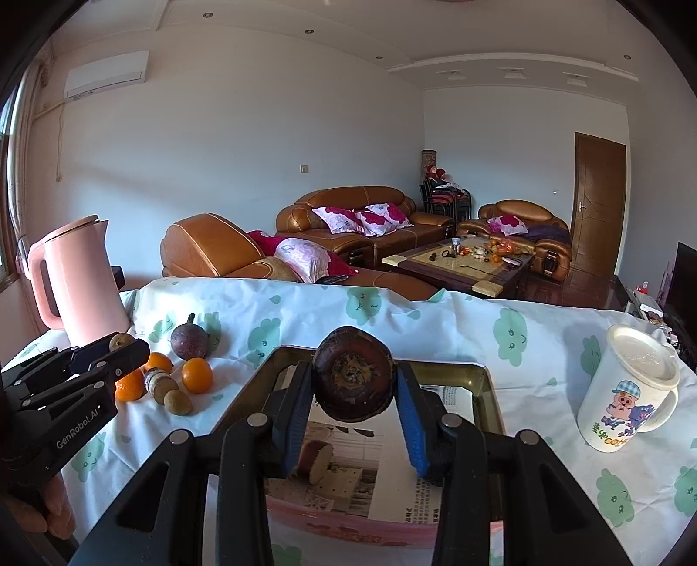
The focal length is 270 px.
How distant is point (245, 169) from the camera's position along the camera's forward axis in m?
2.215

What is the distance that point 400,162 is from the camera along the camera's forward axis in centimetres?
370.2

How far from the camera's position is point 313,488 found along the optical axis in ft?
0.523

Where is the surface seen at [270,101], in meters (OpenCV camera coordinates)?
(-0.830, -2.036, 2.093)

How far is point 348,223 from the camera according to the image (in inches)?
93.60

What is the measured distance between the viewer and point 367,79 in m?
2.776

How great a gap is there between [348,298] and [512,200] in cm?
401.9

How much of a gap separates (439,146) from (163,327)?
4760mm

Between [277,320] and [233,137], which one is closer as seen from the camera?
[277,320]

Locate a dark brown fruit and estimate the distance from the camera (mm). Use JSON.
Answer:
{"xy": [353, 376], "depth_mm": 110}

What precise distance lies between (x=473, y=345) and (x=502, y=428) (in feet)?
0.394

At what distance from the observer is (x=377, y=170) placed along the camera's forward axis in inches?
134.58

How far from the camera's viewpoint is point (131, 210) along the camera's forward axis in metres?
1.571

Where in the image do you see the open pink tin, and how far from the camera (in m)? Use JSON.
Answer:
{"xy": [481, 387], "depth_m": 0.217}

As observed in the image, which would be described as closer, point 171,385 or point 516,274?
point 171,385

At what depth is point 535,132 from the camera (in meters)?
2.715

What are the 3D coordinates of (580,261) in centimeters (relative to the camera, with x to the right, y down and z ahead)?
(345.3, -58.8, 290.3)

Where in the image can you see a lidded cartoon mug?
(631, 392)

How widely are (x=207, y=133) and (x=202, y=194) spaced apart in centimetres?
59.3

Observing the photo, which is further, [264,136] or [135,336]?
[264,136]
